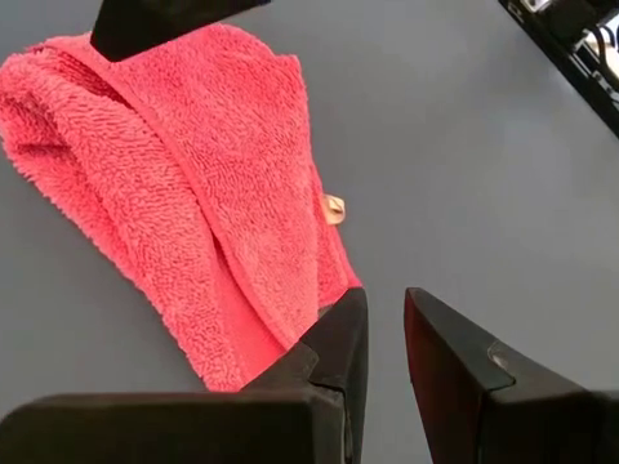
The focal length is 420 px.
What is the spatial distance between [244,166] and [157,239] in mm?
62

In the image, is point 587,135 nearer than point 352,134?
No

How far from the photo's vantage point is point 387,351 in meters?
0.263

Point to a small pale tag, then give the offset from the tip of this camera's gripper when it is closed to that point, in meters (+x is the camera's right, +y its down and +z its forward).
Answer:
[333, 205], offset (-0.004, -0.038, 0.170)

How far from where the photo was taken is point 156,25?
164mm

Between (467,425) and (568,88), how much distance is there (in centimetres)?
52.8

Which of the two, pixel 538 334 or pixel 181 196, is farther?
pixel 538 334

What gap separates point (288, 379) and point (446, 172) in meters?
0.310

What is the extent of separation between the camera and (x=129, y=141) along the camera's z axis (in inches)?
8.44

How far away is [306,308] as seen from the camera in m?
0.237

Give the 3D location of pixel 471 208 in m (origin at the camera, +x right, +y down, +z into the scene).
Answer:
(0.134, -0.020, 0.334)

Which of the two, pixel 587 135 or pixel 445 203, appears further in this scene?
pixel 587 135

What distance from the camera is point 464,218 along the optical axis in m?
0.328

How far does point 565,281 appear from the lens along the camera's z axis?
344 mm

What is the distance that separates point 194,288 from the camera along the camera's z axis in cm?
21.3

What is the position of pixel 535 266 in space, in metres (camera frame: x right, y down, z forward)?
(0.192, 0.029, 0.337)

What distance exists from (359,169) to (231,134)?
10.7 centimetres

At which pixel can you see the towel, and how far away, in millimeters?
[176, 193], 219 millimeters

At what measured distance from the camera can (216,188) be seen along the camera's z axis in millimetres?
229
